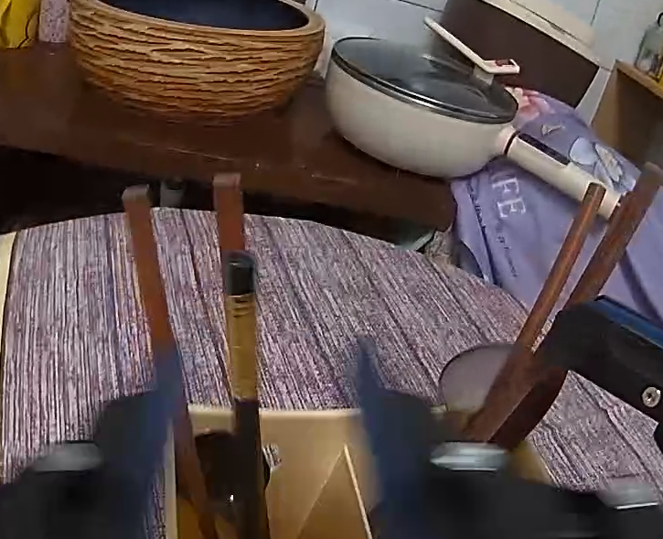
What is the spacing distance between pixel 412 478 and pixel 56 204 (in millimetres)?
959

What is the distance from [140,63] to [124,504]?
2.146 feet

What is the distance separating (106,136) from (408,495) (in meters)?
0.659

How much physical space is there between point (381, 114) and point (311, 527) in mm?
555

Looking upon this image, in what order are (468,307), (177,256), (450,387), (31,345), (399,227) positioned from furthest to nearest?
(399,227)
(468,307)
(177,256)
(31,345)
(450,387)

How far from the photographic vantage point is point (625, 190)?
0.723m

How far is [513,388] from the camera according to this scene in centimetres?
19.3

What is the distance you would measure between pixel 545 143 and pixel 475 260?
0.198 meters

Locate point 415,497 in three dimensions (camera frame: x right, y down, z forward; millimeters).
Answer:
(13, 34, 79)

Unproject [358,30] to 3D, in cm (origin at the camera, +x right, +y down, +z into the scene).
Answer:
(5.9, -46.5, 103.1)

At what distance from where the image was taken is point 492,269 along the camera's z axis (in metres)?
0.751

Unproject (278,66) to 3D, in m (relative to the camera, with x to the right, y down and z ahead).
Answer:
(-0.066, -0.261, 0.689)

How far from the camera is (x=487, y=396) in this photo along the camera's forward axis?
0.204m

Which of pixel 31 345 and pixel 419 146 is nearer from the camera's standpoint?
pixel 31 345

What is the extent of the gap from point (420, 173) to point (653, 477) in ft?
1.610

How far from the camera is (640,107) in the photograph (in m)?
1.124

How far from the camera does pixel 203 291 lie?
462mm

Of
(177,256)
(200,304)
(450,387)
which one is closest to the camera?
(450,387)

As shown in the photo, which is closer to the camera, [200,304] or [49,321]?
[49,321]

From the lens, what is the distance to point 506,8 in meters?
0.801

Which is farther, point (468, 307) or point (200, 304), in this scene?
point (468, 307)

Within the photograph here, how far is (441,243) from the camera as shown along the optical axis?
0.764 metres

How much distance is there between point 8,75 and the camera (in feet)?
2.334
